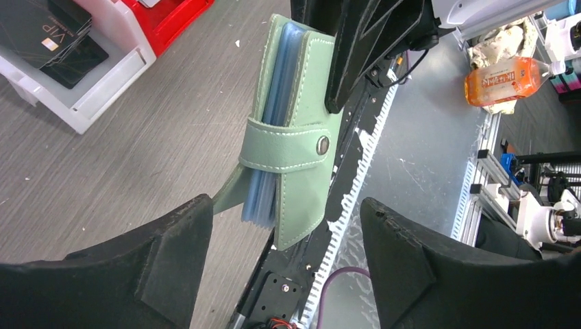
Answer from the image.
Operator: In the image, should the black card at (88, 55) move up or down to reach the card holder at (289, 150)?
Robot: Down.
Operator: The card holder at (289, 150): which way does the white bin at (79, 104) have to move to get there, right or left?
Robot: Right.
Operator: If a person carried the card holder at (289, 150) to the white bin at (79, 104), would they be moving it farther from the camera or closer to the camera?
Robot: Farther.
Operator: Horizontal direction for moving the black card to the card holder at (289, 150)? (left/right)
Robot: Right.
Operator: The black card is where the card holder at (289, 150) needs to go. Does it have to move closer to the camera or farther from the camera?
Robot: Farther.
